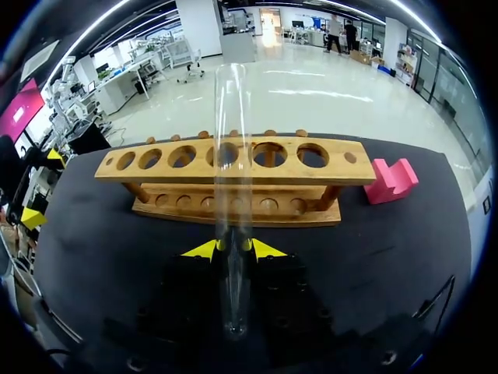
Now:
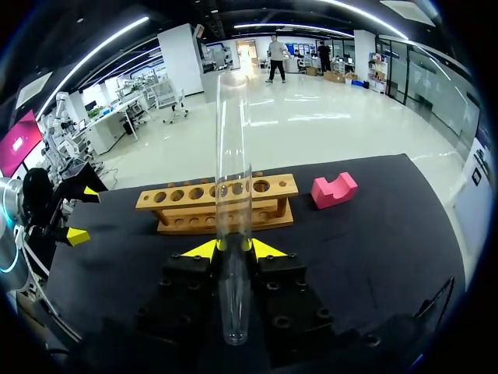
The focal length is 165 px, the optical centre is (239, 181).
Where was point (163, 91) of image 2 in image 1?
[179, 52]
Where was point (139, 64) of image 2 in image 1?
[155, 26]
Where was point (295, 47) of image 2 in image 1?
[322, 22]
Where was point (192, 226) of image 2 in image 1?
[182, 209]
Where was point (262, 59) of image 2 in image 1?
[286, 29]
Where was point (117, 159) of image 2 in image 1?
[126, 118]
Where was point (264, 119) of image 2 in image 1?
[285, 87]
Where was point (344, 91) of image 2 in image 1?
[369, 74]
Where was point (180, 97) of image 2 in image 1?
[197, 58]
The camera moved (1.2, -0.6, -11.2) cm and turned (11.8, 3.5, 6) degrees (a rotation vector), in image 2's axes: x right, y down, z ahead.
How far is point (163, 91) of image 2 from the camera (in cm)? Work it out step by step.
In image 1: (179, 52)
Lens distortion: too large to triangulate
Depth ≈ 252.4 cm
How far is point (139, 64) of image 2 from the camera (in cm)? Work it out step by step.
In image 1: (155, 26)
Lens distortion: too large to triangulate
Depth ≈ 407.5 cm
